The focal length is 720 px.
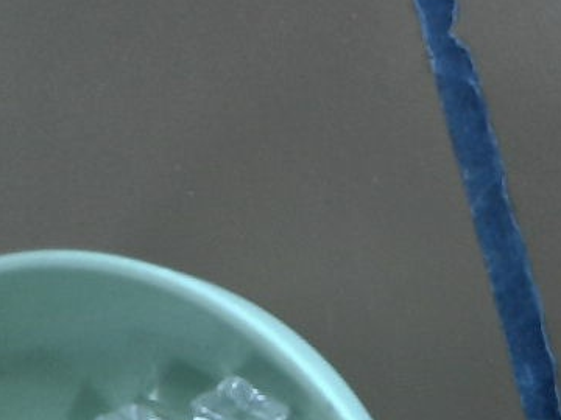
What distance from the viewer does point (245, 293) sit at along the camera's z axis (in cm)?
18.3

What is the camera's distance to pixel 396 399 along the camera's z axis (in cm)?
17.2

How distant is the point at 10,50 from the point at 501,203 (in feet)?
0.450

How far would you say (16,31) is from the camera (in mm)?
202

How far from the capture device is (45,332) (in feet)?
0.589

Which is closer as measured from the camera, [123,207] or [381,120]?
[381,120]

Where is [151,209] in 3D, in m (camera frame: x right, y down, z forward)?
(-0.033, 0.000, 0.190)

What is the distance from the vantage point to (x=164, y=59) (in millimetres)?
189

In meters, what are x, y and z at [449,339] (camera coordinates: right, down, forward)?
(0.040, 0.031, 0.168)

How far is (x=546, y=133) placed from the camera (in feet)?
0.529

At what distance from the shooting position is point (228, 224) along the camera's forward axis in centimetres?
18.4

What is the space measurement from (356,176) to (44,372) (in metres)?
0.089

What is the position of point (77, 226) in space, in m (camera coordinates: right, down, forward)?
(-0.053, 0.004, 0.197)

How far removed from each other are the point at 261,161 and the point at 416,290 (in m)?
0.050

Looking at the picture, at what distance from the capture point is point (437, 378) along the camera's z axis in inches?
6.65

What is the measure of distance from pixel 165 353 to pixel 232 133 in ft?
0.185

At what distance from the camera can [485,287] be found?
16.5cm

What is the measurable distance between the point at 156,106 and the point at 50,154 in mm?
33

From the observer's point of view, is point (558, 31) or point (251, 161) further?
point (251, 161)

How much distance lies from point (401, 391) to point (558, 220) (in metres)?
0.055
